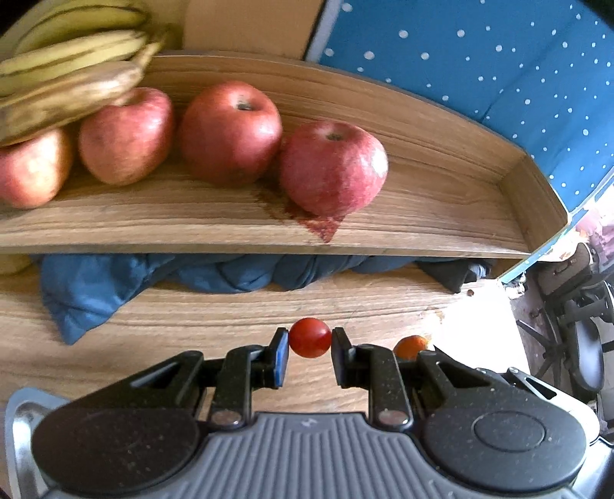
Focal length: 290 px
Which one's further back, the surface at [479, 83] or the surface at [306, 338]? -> The surface at [479, 83]
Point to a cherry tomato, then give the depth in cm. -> [310, 338], 13.4cm
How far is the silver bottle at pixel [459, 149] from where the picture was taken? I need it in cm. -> Not visible
